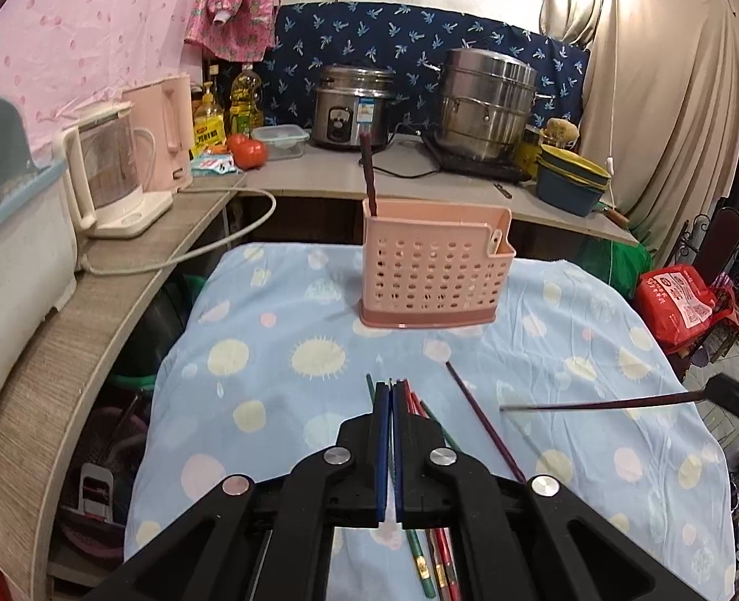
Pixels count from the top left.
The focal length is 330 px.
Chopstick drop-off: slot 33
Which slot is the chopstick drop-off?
The chopstick drop-off is slot 33.

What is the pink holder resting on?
The blue patterned tablecloth

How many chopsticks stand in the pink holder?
There is one chopstick standing in it.

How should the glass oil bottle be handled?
Grip it firmly and keep it upright so it doesn't slip or spill.

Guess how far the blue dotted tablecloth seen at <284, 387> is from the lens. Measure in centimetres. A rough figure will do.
33 centimeters

